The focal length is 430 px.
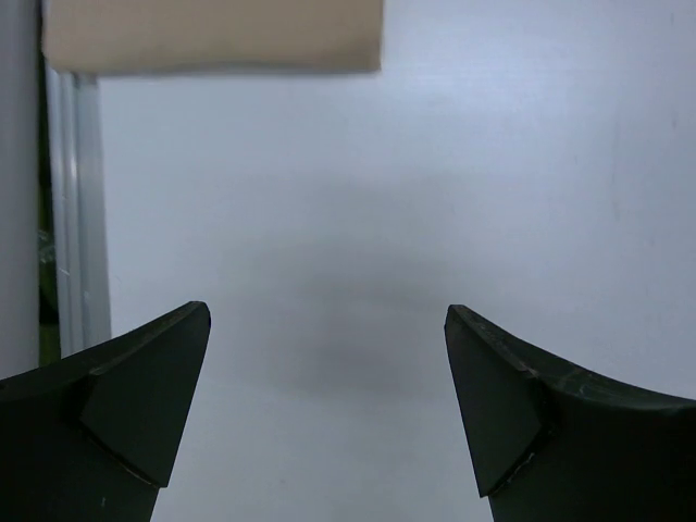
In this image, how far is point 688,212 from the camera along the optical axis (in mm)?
268

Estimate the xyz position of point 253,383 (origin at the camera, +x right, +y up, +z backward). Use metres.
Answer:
(-0.070, -0.096, -0.347)

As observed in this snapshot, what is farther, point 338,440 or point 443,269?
point 338,440

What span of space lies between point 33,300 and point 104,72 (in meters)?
0.243

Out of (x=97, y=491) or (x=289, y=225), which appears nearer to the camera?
(x=97, y=491)

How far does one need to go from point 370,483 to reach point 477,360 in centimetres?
28.1

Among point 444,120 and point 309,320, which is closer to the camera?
point 444,120

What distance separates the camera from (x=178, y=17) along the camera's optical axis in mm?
280

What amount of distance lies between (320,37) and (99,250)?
0.246 m

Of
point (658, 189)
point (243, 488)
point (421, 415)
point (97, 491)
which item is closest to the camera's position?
point (97, 491)

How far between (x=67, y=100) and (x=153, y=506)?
34.9 centimetres

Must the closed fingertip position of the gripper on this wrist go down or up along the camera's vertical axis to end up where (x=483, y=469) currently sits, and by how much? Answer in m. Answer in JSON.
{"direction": "down", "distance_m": 0.036}

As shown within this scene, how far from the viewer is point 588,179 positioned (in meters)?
0.274

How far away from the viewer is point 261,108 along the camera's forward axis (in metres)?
0.300

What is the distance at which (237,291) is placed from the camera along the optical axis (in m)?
0.332

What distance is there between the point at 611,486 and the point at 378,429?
293 millimetres

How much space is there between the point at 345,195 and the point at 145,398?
0.725ft

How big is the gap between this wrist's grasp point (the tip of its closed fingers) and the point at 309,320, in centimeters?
18.0

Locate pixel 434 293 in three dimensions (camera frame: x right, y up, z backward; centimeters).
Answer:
(6.8, -2.0, -30.6)

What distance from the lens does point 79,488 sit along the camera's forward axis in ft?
0.259

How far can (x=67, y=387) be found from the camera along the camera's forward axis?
3.00 inches

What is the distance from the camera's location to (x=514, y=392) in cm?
8.9

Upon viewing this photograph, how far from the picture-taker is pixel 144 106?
31.4cm

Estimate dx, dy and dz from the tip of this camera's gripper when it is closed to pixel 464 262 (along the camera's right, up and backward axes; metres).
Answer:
(0.093, 0.018, -0.149)

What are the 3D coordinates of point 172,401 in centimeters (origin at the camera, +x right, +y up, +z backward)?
(-4.7, -3.9, -12.0)

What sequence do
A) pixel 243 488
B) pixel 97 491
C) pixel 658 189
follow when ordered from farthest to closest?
pixel 243 488 → pixel 658 189 → pixel 97 491

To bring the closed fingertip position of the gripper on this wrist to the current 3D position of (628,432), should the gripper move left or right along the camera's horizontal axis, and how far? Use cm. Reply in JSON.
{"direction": "right", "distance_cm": 4.2}
